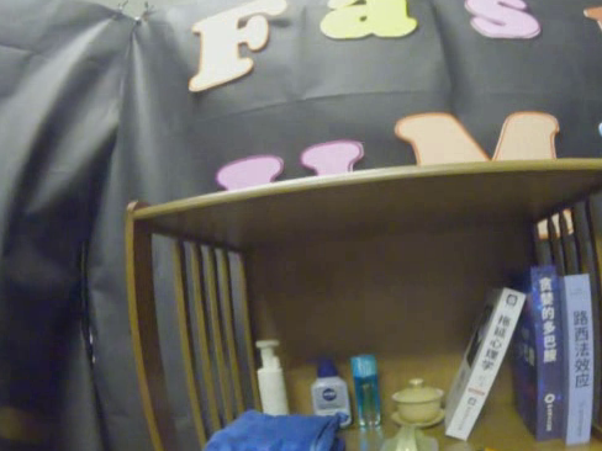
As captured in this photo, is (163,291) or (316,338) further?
(163,291)

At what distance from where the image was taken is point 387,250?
694 mm

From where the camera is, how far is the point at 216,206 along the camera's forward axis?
0.419 meters

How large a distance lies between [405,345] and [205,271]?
36.4 cm

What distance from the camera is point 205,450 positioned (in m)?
0.414

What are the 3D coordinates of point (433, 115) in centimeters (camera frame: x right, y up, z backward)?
(25.7, 27.2, -77.7)

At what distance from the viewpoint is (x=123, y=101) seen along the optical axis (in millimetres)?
922

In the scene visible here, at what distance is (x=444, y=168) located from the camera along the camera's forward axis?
0.358 m

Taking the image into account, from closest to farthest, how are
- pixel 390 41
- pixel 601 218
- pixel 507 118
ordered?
pixel 601 218, pixel 507 118, pixel 390 41

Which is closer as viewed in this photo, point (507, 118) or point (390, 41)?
point (507, 118)

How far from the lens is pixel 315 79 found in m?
0.857

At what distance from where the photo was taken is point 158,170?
0.877m

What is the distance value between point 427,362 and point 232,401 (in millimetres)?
341

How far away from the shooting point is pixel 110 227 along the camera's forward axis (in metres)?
0.824

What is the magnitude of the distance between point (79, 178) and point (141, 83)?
32.1 cm

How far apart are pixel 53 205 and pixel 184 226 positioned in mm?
462

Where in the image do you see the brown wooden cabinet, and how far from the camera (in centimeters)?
(391, 341), 65.5 centimeters

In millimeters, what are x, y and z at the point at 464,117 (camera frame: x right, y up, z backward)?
(319, 270, -762)
